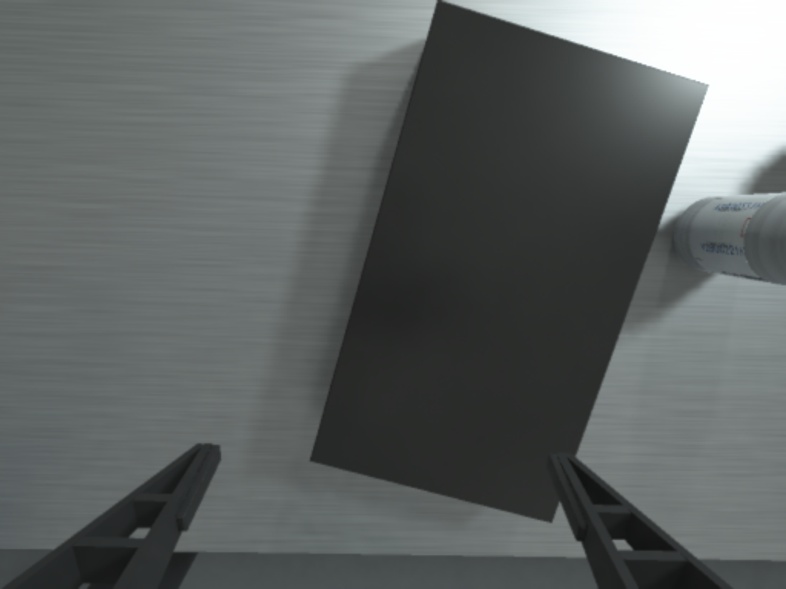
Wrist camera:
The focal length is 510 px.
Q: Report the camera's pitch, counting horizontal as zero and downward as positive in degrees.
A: approx. 81°
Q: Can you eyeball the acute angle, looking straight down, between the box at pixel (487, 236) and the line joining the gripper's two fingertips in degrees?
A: approx. 76°
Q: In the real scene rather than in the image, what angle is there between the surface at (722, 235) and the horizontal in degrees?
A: approx. 90°
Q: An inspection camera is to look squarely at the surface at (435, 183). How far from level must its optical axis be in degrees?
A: approx. 90°
